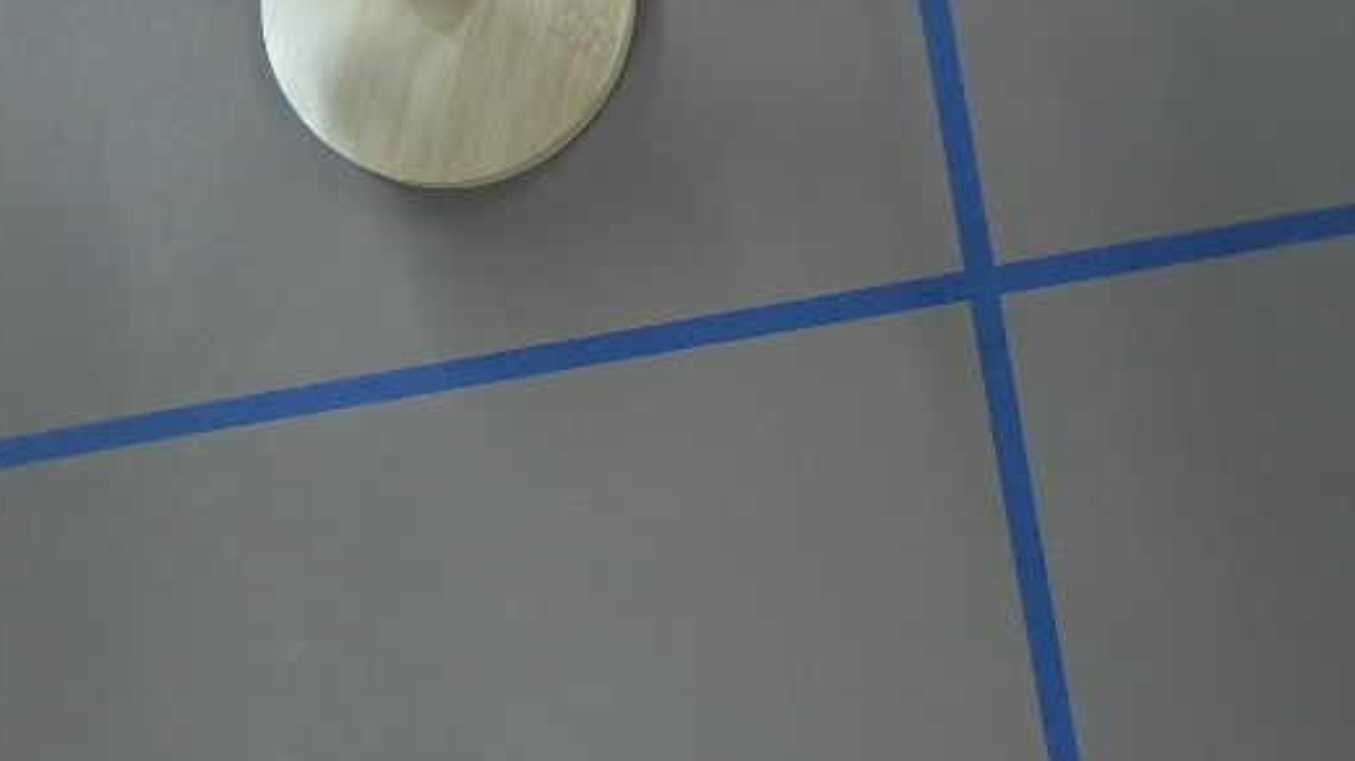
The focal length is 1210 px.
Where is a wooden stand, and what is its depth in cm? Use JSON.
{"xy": [449, 6], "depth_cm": 39.2}
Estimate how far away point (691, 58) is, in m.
0.409
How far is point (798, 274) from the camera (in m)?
0.405
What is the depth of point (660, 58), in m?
0.410
